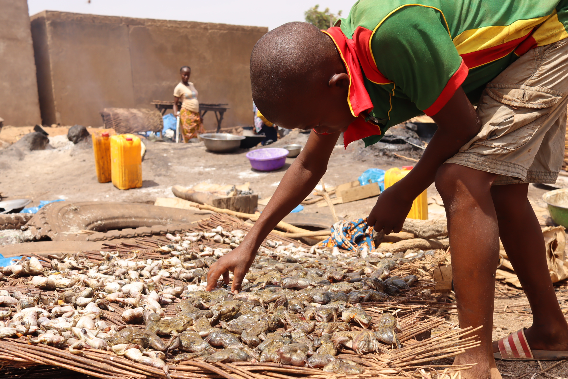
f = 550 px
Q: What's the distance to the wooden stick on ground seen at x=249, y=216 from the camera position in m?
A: 3.59
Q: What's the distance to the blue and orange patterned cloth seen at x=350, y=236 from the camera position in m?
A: 3.00
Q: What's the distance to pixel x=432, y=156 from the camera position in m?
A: 2.05
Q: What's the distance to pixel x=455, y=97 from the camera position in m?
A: 1.95
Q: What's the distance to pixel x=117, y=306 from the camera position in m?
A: 2.29
